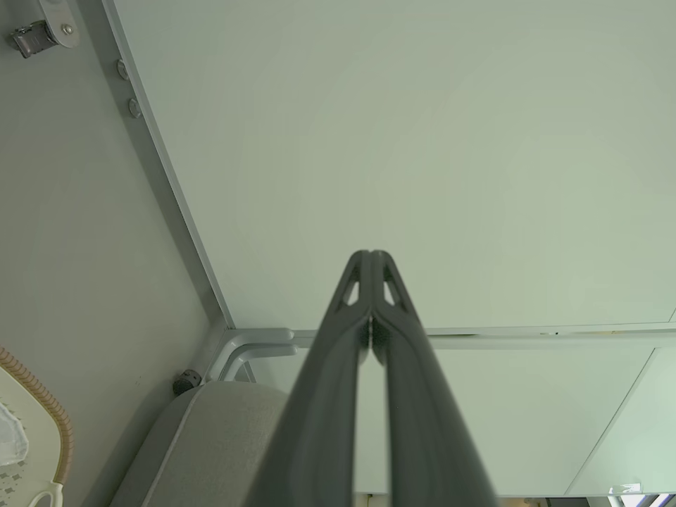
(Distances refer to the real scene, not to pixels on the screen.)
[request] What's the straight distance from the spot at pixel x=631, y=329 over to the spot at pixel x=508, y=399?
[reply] Approx. 38.4 centimeters
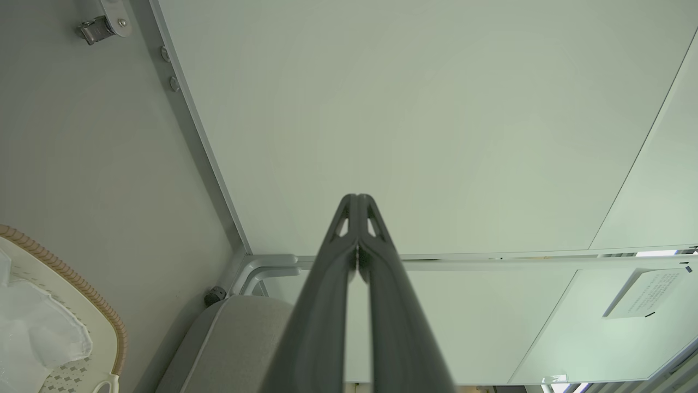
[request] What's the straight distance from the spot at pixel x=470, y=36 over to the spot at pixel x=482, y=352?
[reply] Approx. 128.0 centimeters
